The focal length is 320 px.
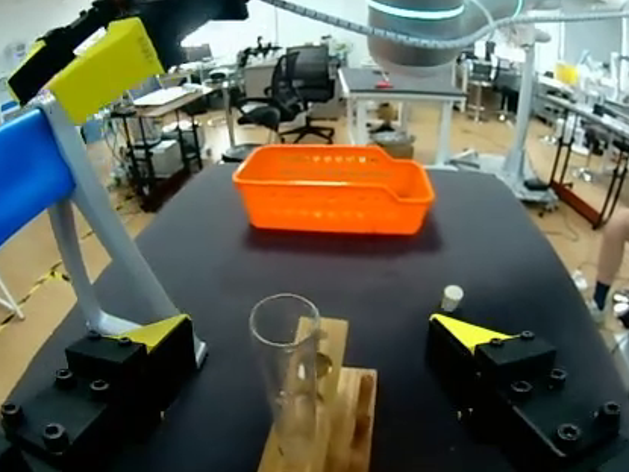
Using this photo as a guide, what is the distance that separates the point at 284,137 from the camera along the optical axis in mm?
3193

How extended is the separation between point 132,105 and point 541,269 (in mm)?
2242

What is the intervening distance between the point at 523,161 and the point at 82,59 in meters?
2.626

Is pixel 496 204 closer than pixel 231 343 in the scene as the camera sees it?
No

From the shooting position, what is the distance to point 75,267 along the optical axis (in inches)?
10.24

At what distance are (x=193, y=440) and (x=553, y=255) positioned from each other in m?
0.531

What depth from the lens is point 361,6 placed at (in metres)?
3.953

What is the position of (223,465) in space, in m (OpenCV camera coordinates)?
(-0.073, 0.194, 0.212)

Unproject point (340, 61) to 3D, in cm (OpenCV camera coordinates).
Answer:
(32.8, -211.9, 351.8)

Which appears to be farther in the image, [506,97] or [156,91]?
[506,97]

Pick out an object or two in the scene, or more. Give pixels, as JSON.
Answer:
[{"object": "wooden rack", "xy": [323, 462]}, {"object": "test tube", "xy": [285, 355]}]

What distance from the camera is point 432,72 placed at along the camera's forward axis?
0.911ft

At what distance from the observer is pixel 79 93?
0.082 m

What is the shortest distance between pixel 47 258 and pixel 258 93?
303.9 cm

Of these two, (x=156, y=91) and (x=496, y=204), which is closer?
(x=496, y=204)

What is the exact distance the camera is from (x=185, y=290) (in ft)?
1.268

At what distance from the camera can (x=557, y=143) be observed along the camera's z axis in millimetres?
3123

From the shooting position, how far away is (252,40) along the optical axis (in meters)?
4.538
